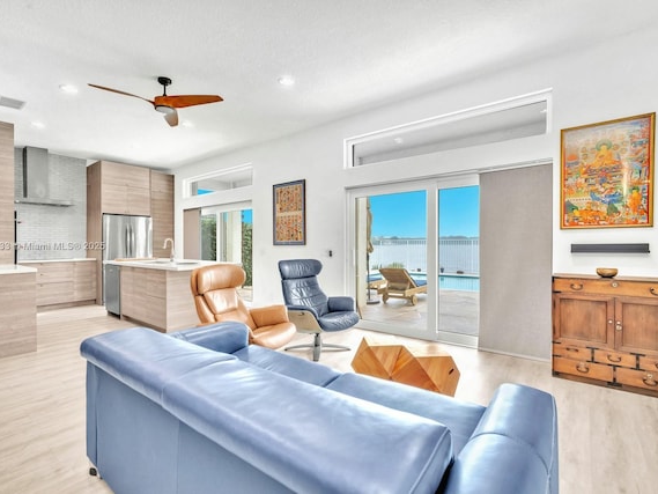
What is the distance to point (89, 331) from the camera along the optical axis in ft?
14.9

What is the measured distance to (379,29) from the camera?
111 inches

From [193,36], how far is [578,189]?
11.6 ft

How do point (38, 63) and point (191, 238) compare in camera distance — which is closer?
point (38, 63)

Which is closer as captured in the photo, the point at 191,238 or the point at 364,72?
the point at 364,72

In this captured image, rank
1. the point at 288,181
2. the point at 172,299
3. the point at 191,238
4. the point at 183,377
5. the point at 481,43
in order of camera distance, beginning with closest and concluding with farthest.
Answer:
the point at 183,377 → the point at 481,43 → the point at 172,299 → the point at 288,181 → the point at 191,238

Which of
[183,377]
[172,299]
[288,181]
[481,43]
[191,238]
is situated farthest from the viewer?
[191,238]

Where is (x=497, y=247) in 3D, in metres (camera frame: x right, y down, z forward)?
(1.77, 0.00, 3.68)

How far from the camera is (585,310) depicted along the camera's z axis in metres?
2.84

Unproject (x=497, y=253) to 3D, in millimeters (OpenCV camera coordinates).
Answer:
(1770, 73, 3683)

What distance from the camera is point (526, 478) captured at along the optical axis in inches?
28.9

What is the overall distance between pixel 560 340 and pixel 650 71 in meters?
2.28

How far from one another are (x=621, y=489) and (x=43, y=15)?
459 centimetres

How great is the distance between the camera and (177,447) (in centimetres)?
111

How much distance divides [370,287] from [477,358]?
1.64 m

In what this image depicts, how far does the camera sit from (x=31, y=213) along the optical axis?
20.9ft

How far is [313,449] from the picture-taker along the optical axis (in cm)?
68

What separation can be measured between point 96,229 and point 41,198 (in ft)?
3.23

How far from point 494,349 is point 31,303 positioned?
192 inches

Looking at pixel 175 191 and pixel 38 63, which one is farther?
pixel 175 191

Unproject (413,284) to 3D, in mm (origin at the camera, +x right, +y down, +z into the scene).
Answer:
(1035, 454, 4302)

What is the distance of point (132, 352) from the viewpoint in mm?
1317

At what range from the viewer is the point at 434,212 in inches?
160
